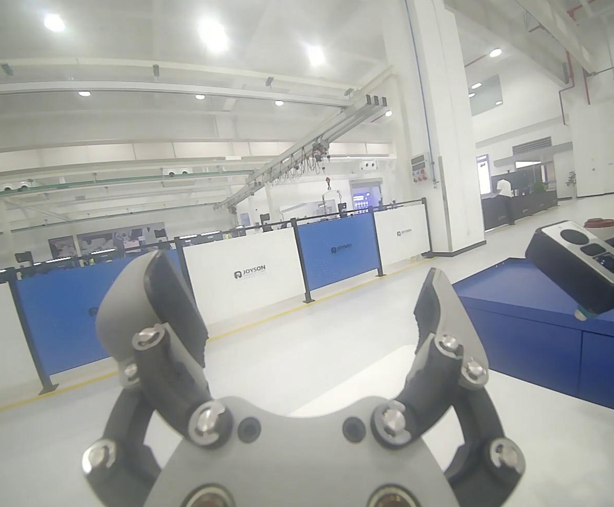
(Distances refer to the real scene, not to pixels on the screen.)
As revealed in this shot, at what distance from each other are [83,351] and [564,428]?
3360 millimetres

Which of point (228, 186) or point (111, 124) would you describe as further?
point (228, 186)

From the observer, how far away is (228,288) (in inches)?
119.89

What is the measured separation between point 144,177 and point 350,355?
5193mm

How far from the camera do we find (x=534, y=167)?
5320mm

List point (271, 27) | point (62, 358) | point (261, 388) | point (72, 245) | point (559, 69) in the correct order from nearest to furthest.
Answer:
point (261, 388) → point (62, 358) → point (271, 27) → point (72, 245) → point (559, 69)

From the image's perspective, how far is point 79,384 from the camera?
2.212 metres

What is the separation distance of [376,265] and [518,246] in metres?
2.460

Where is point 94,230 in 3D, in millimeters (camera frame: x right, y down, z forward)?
(-4031, -434, 4538)

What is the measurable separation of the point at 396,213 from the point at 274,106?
137.05 inches

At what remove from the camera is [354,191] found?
18.343ft

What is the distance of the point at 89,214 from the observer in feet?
14.924

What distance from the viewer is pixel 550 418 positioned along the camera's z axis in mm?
401

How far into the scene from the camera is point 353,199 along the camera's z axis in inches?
218.75

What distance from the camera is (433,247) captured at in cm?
466.6

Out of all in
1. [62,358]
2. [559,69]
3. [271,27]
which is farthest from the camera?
[559,69]

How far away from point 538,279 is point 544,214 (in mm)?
6594

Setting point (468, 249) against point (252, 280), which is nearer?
point (252, 280)

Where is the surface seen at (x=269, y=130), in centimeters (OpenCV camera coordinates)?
(-85.0, -281.8, 569.6)

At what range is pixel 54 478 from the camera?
1.182 meters

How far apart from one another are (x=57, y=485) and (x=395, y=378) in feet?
6.294

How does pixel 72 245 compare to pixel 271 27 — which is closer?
pixel 271 27

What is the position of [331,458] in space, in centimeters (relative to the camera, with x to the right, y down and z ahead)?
(0.5, 4.7, 5.4)
